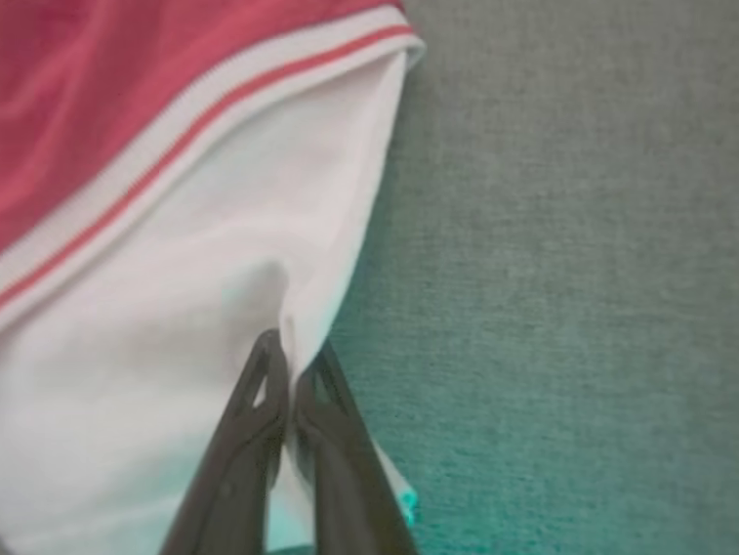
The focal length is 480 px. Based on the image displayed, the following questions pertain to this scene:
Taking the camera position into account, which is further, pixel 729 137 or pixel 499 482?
pixel 729 137

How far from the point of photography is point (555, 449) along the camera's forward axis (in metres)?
0.105

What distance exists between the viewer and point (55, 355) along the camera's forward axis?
0.331ft

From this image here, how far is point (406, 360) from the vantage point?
110mm

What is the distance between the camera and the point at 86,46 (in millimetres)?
112

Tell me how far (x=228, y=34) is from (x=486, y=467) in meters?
0.116

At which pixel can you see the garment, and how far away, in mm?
(99, 353), 101 mm

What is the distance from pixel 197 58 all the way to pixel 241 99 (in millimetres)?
17

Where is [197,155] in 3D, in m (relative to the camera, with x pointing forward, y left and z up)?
(0.112, 0.041, 0.029)

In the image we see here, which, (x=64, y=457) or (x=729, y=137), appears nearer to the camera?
(x=64, y=457)

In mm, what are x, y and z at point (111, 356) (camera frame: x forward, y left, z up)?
(101, 59, -18)

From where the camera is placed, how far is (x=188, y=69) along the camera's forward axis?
116 millimetres

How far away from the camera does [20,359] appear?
4.00 inches

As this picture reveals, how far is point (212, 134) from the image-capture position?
0.112 metres

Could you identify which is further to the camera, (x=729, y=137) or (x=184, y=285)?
(x=729, y=137)

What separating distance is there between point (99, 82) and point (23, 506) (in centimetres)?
10.3

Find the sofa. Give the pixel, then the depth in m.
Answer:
(588, 499), 0.103 m

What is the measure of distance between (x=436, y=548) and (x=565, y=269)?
0.067 metres

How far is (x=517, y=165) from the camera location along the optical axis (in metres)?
0.123
